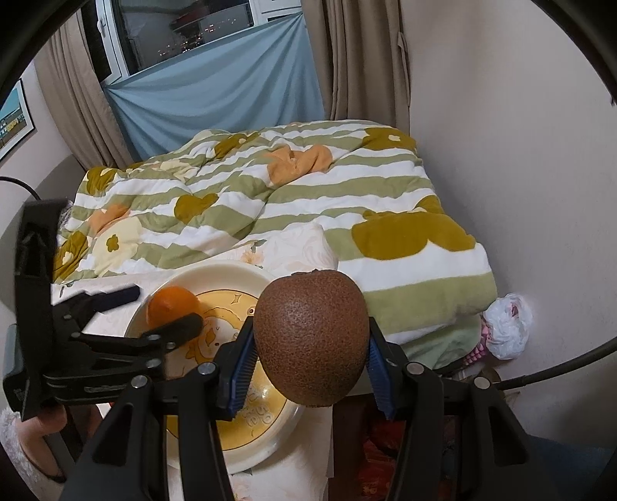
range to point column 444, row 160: 28.9 inches.
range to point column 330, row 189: 25.2 inches.
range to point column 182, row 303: 7.4 inches.
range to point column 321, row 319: 3.4 inches.
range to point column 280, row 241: 10.7 inches.
